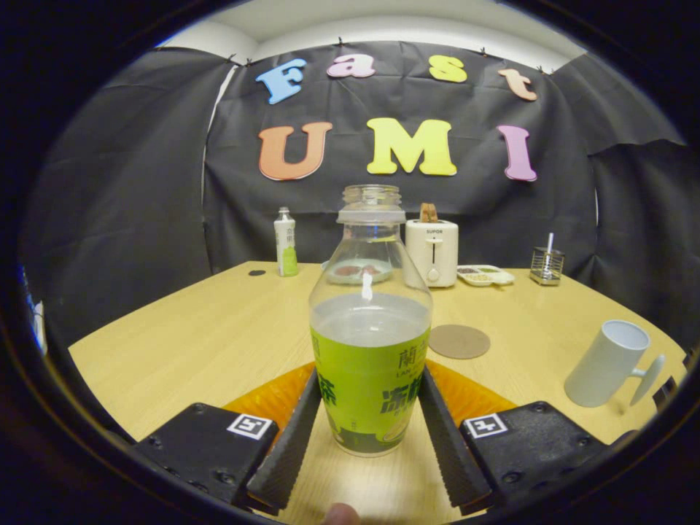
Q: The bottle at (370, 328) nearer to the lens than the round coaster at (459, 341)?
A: yes
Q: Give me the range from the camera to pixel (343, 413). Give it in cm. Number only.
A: 10.4
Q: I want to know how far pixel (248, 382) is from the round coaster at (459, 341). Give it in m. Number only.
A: 0.271
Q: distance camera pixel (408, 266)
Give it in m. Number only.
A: 0.107
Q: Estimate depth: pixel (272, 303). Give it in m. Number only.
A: 0.453
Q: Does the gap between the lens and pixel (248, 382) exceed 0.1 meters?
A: yes
